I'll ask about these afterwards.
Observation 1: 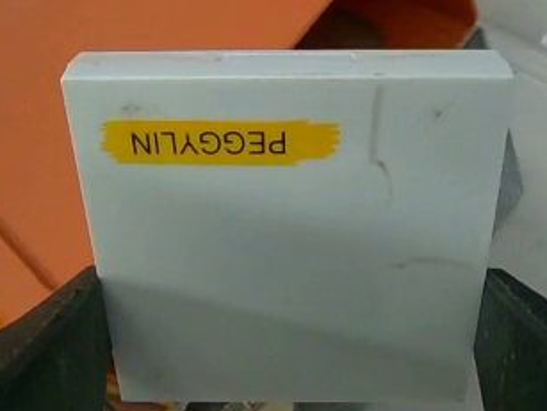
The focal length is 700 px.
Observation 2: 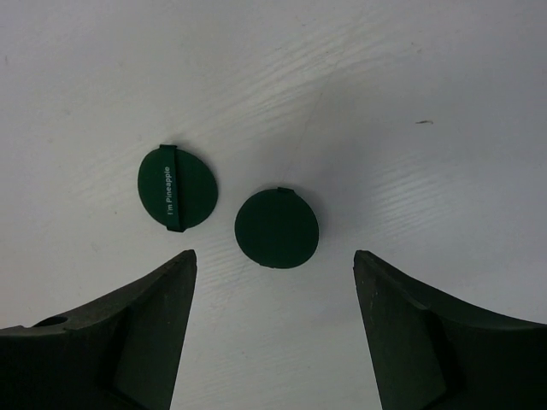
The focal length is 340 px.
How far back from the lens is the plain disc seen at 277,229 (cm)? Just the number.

20.5

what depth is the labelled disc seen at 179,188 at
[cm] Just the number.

20.3

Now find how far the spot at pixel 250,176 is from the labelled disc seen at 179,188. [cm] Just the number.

4.4

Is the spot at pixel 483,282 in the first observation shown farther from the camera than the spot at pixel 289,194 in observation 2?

No

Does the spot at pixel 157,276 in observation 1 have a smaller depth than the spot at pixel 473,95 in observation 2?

Yes

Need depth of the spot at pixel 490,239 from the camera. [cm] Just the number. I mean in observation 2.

19.5

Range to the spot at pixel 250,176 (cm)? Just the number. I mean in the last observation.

20.3

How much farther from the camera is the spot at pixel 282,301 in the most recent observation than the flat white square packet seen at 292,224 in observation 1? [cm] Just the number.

10.0

